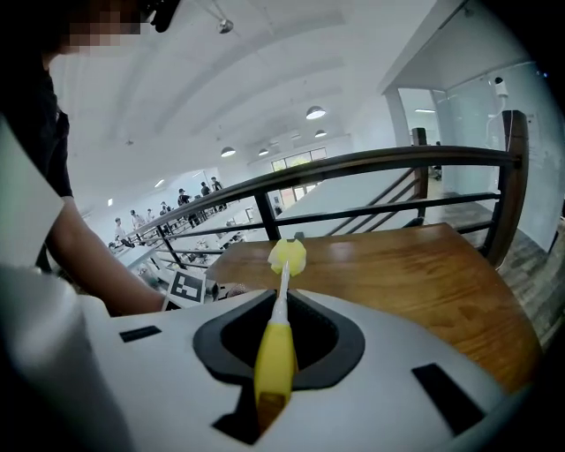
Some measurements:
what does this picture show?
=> a wide-angle view from a gripper with a yellow-handled tool with a yellow tip in front of it, near a wooden surface and a dark railing indoors.
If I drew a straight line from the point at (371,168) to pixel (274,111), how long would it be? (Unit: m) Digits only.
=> 5.712
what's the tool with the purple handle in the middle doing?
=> the handle is actually yellow, not purple, and the tool is just sticking up in front of the gripper.
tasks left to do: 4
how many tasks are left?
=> 4 tasks
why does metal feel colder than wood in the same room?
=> metal conducts heat away from your hand faster than wood does.
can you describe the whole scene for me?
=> it's a bright indoor space with a white ceiling and round hanging lights. a wooden surface sits next to a dark railing, with a group of people off in the background. up close there's the white body of the gripper, a yellow-handled tool and someone's arm on the left.
